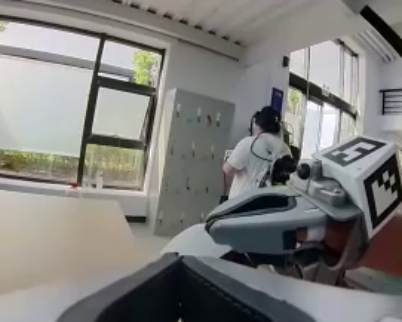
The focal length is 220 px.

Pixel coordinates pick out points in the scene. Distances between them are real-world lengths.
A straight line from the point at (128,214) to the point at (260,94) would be 291 cm long.
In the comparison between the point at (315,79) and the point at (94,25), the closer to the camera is the point at (94,25).
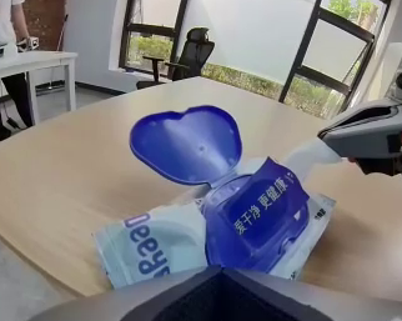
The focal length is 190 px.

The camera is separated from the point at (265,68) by 242 cm.
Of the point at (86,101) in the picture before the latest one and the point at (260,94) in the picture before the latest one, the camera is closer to the point at (86,101) in the picture before the latest one.
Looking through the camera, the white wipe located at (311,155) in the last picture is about 16 cm away.
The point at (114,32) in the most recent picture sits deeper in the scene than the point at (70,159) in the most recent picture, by 228 cm.
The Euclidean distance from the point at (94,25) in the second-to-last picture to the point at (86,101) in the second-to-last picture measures 105 cm.
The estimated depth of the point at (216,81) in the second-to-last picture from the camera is 334 cm.
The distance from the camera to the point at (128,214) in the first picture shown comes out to 312 cm.
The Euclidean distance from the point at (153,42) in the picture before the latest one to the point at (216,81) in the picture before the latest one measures 110 cm.
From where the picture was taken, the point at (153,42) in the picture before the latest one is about 294 cm away.
